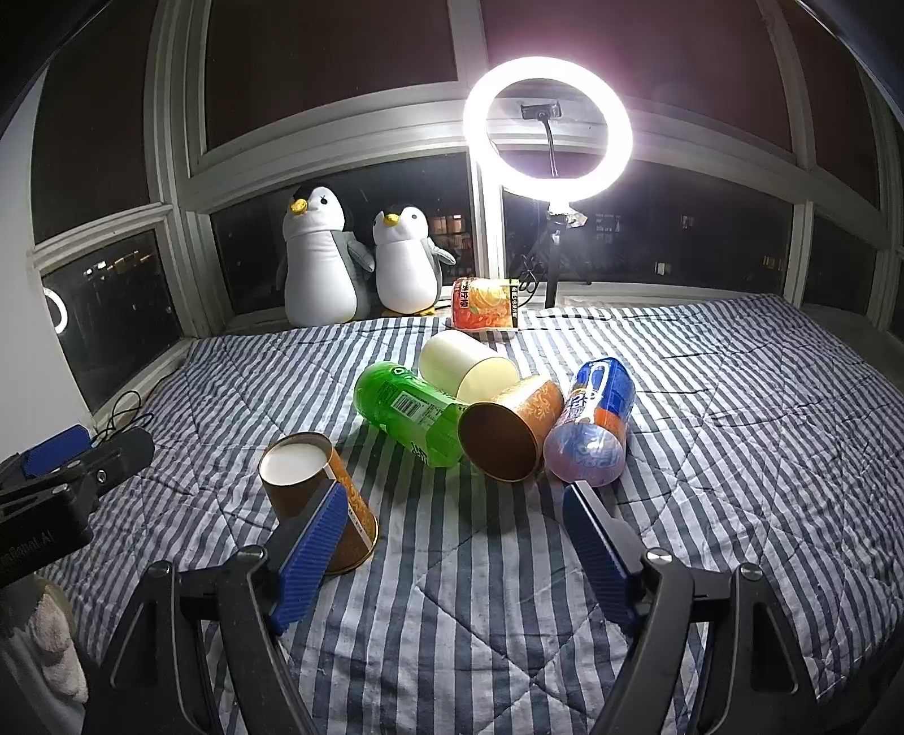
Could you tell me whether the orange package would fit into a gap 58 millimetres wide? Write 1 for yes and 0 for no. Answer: 0
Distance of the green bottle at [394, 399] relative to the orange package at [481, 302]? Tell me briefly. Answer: Best guess: 245 millimetres.
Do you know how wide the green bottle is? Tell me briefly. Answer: Best guess: 57 millimetres.
